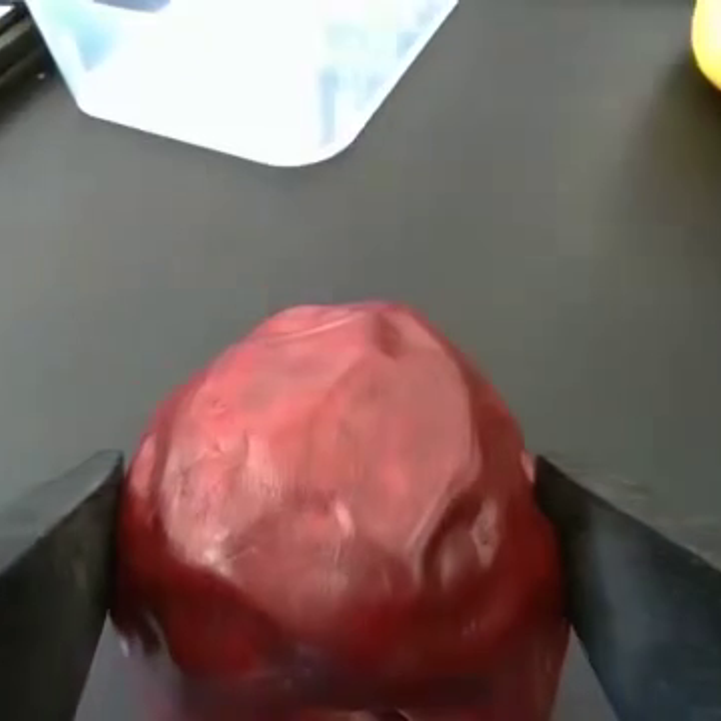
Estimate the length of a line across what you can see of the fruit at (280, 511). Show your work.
Actual span ≈ 5.6 cm
Endpoints: (121, 511), (541, 511)
Span in the image = 541 - 121 = 420 px
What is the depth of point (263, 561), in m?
0.075
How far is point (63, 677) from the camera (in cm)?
6.2
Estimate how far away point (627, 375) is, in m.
0.158
